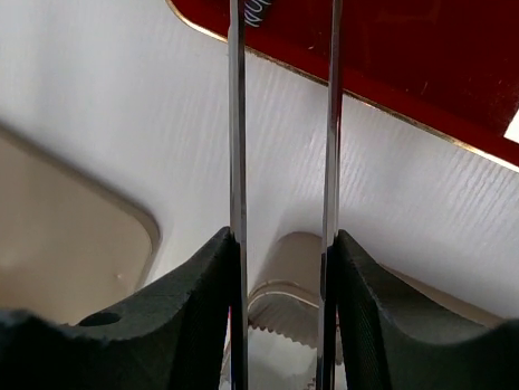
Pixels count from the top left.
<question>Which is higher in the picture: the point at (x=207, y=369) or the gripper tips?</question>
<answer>the gripper tips</answer>
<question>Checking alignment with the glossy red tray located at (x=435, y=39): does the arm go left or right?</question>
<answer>right</answer>
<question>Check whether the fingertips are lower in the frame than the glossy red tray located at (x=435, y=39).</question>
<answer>yes</answer>
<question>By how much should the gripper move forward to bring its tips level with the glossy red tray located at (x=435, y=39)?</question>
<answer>about 11.0cm</answer>
